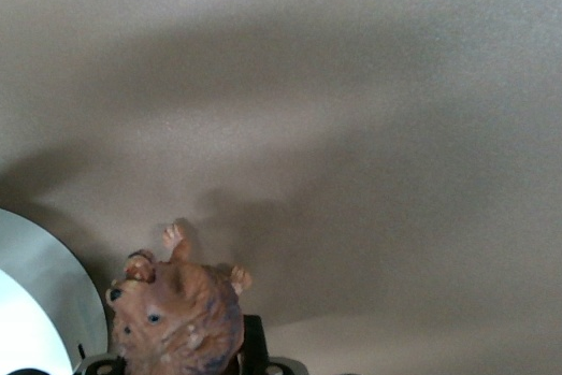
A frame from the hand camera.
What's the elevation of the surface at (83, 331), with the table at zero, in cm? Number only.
2.1
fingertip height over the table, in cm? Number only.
2.1
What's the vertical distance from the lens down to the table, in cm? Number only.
16.3
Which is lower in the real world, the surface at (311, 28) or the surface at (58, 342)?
surface at (311, 28)
